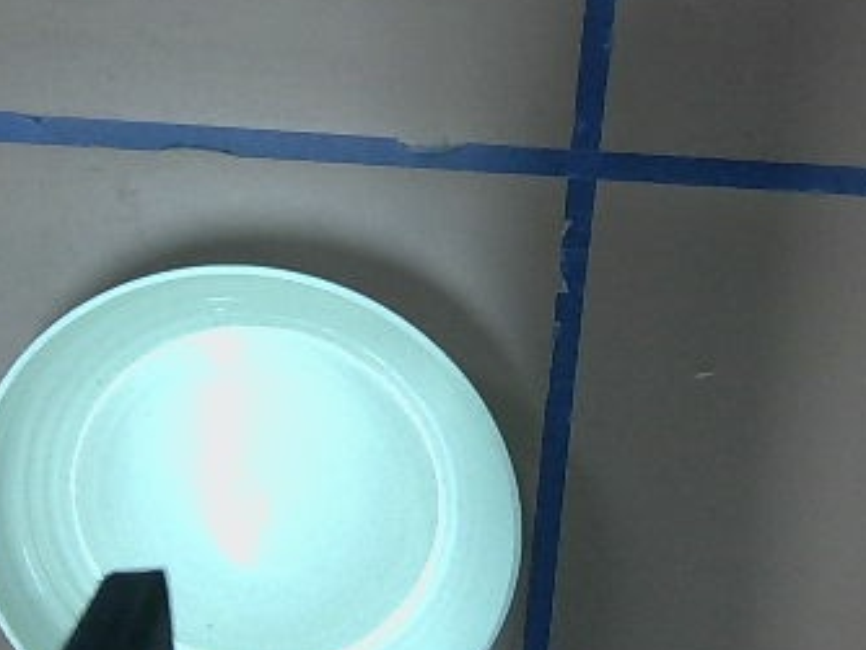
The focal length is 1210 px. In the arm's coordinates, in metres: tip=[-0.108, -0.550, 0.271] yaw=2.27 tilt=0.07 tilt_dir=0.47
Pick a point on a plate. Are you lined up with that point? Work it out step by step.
Plate: pixel (250, 431)
Going straight down, the gripper lands at: (507, 214)
Error right in the picture ≈ -0.094 m
Error up in the picture ≈ -0.078 m
Picture right, in the arm's axes = (cos(yaw), sin(yaw)) = (cos(2.27), sin(2.27)) = (-0.644, 0.765)
Picture up, in the arm's axes = (-sin(yaw), cos(yaw)) = (-0.765, -0.644)
Move = error right · picture right + error up · picture up = -0.094 · (-0.644, 0.765) + (-0.078) · (-0.765, -0.644) = (0.120, -0.022) m
New position = tip + move = (-0.108, -0.550) + (0.120, -0.022) = (0.012, -0.572) m
Length of the move = √(0.120² + (-0.022)²) = 0.122 m
Lined up (within 0.02 m)? 0.122 ≥ 0.02, so no
